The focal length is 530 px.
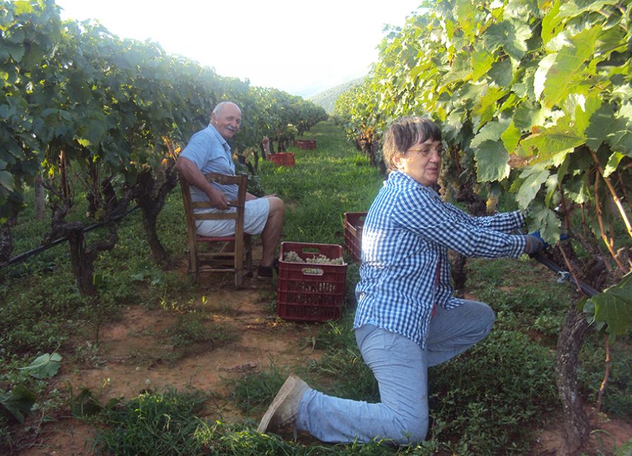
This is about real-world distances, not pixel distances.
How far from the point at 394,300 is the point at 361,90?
1426cm

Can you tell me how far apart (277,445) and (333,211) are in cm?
461

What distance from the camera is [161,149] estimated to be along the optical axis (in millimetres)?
4898

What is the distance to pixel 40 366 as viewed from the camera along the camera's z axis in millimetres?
2928

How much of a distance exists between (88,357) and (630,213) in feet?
9.80

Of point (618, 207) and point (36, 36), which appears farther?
point (36, 36)

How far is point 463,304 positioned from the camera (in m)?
2.69

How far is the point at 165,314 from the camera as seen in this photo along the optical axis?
3953 mm

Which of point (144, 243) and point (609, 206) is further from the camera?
point (144, 243)

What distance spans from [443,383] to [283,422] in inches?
36.2

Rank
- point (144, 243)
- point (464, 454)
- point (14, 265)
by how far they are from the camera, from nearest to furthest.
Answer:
point (464, 454), point (14, 265), point (144, 243)

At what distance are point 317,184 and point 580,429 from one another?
24.9ft

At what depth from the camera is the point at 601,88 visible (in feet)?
4.92

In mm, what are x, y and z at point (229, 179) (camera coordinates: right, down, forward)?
(-693, -384, 4207)

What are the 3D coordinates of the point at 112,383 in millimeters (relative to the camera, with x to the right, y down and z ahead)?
(-1150, 877, 2967)

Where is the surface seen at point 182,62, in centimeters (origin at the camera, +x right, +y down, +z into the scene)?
(-163, -203, 644)

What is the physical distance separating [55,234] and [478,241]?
10.1 ft

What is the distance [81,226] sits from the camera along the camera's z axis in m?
3.99

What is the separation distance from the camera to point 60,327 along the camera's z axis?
3.62 m

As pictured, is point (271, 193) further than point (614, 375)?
Yes

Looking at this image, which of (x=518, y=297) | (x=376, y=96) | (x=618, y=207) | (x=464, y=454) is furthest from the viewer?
(x=376, y=96)

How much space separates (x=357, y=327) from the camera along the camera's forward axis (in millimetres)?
2477

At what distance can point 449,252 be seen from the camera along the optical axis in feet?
14.0
